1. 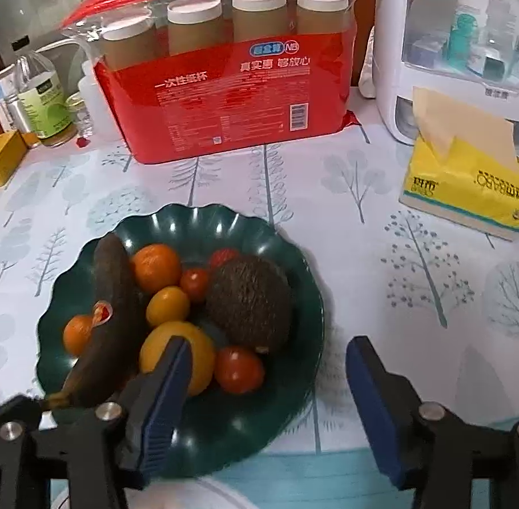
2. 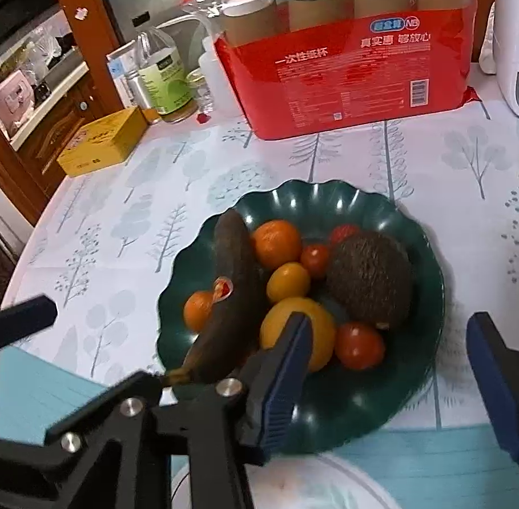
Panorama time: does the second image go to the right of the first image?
No
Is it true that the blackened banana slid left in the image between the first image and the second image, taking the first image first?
No
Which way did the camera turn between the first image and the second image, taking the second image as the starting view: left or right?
Right
